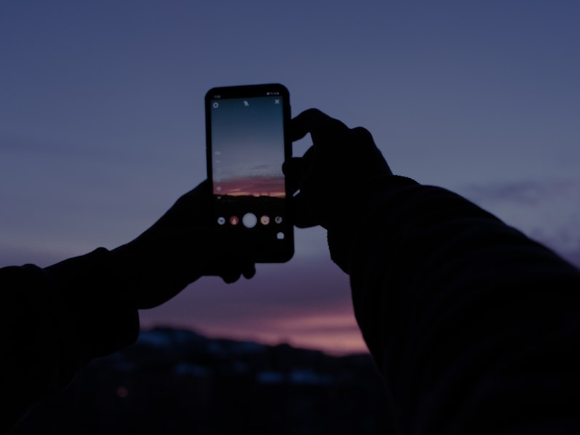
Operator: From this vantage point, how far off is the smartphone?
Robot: 60.1 cm.
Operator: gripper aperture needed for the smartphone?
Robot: 7.0 cm.
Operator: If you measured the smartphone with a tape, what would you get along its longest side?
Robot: 14.8 cm.
